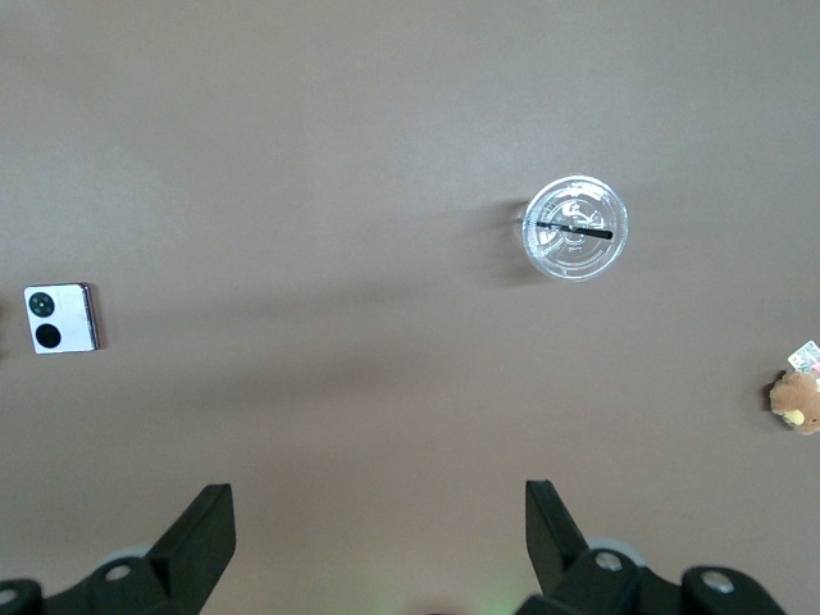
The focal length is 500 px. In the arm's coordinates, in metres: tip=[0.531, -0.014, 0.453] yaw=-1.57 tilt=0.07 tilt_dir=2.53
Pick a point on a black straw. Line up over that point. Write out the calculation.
Black straw: pixel (577, 229)
Going straight down, the gripper lands at: (415, 293)
Gap right in the picture ~ 0.152 m
Gap up in the picture ~ 0.079 m
Picture right, in the arm's axes = (cos(yaw), sin(yaw)) = (cos(-1.57), sin(-1.57)) = (0.001, -1.000)
Picture up, in the arm's axes = (-sin(yaw), cos(yaw)) = (1.000, 0.001)
Move = gap right * picture right + gap up * picture up = 0.152 * (0.001, -1.000) + 0.079 * (1.000, 0.001) = (0.079, -0.152) m
New position = tip + move = (0.531, -0.014) + (0.079, -0.152) = (0.610, -0.166) m
Length of the move = sqrt(0.079**2 + (-0.152)**2) = 0.171 m
Lined up before the move (within 0.02 m)? 0.171 >= 0.02, so no
